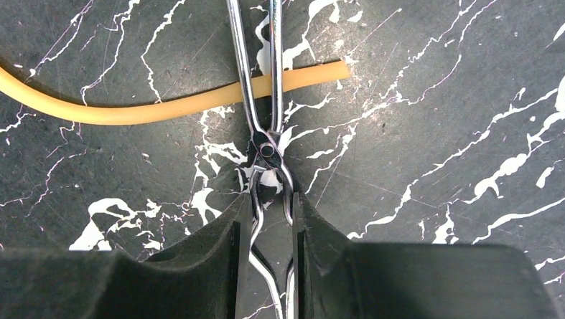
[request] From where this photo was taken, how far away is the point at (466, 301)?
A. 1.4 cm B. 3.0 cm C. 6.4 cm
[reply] B
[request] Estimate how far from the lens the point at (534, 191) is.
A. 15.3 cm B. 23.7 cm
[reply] A
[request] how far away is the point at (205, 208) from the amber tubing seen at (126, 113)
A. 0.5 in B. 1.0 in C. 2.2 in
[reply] C
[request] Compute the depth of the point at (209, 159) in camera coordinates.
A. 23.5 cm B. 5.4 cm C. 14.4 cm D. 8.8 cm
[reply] C
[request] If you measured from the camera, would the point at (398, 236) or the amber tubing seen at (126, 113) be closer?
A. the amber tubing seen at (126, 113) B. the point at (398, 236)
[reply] A
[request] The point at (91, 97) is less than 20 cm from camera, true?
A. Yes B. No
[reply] A
